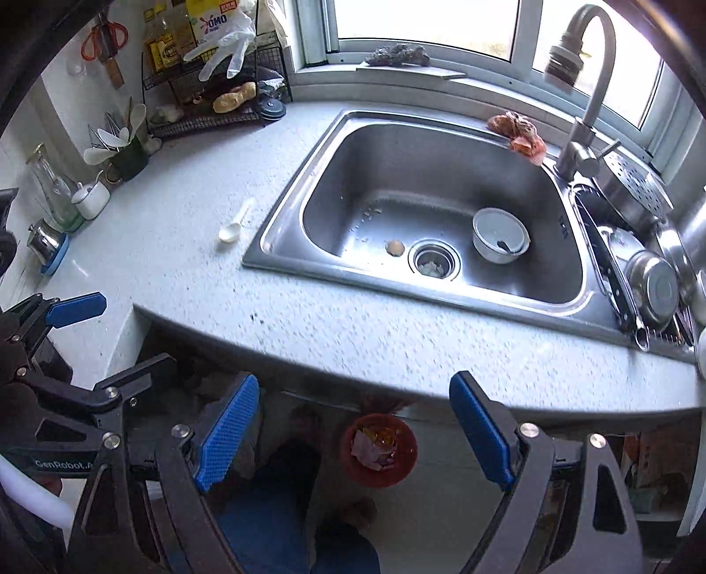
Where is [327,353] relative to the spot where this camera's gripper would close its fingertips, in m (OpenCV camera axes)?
(-0.025, 0.009, 0.093)

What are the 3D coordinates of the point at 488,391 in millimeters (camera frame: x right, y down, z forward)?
(112, 79, 197)

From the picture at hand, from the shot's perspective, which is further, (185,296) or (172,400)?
(172,400)

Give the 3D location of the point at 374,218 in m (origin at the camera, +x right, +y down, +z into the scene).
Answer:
(0.040, -0.172, 0.549)

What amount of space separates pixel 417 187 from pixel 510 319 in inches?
16.05

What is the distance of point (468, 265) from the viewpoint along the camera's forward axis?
0.49 meters

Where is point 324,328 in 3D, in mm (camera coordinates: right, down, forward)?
(-28, 26, 233)

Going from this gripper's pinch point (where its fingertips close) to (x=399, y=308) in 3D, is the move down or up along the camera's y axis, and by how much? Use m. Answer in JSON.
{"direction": "up", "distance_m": 0.028}

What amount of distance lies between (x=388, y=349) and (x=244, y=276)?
165 mm

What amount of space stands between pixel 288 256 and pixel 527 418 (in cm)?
29.5

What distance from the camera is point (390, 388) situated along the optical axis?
208 millimetres

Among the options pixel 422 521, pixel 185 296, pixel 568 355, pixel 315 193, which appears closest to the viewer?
pixel 568 355

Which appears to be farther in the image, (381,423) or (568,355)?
(381,423)

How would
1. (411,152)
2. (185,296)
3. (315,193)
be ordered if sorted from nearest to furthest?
(185,296) < (315,193) < (411,152)

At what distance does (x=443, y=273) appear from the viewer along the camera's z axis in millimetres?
493

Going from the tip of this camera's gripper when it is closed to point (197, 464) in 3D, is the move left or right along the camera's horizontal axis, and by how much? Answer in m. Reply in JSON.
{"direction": "left", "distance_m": 0.050}

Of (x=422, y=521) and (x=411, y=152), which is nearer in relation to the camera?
(x=411, y=152)

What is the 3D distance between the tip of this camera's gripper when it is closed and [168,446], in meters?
0.09

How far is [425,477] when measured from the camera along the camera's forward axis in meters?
0.76

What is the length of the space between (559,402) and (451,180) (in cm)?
46.6

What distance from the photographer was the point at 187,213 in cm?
32.5

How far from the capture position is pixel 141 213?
343mm

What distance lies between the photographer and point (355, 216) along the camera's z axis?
53.7cm

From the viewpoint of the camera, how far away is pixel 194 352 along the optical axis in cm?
60.9

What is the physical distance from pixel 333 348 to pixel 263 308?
0.08 metres

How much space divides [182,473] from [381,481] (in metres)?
0.74

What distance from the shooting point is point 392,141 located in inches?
17.92
